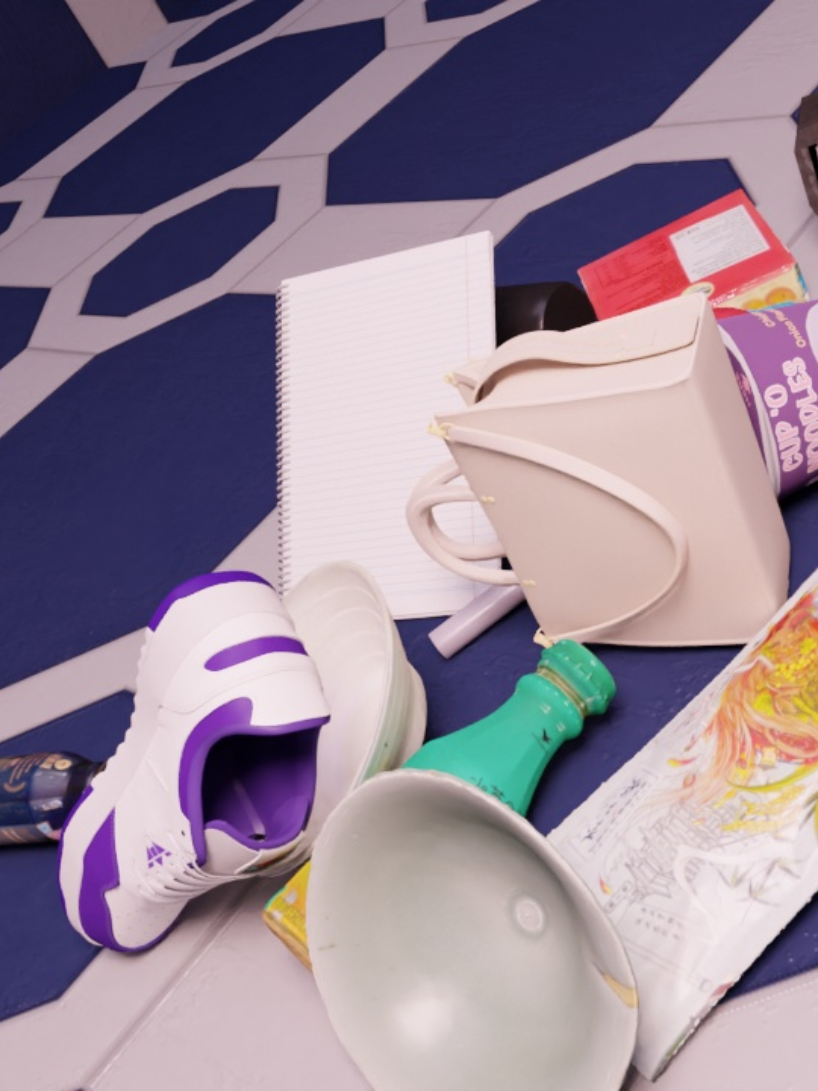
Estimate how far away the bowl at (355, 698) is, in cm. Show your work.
Endpoints: (324, 564), (302, 861)
Real size ≈ 16.5 cm
Size in pixels = sqrt((324 - 302)^2 + (861 - 564)^2) = 298 px
Focal length ≈ 1390 px
Distance from the camera = focal length * real size / size in pixels = 1390 * 16.5 / 298 = 77.0 cm
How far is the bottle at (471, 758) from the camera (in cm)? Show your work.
Endpoints: (278, 936), (609, 673)
Real size ≈ 21.5 cm
Size in pixels = sqrt((609 - 278)^2 + (936 - 673)^2) = 423 px
Distance from the camera = focal length * real size / size in pixels = 1390 * 21.5 / 423 = 70.7 cm
